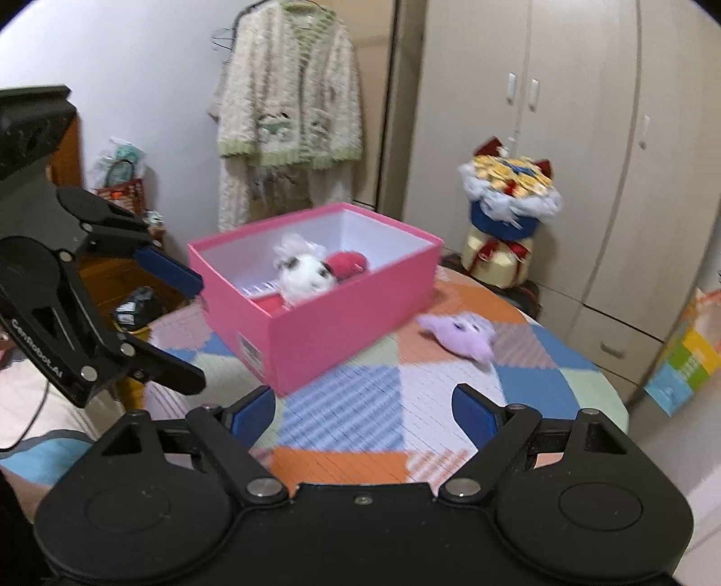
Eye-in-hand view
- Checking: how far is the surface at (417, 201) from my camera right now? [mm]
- 1151 mm.
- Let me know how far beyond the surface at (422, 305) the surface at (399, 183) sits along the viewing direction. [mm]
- 872 mm.
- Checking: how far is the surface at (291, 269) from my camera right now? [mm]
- 400 mm.
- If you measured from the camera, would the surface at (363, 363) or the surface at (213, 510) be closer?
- The surface at (213, 510).
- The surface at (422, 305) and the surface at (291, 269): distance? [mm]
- 208 mm.
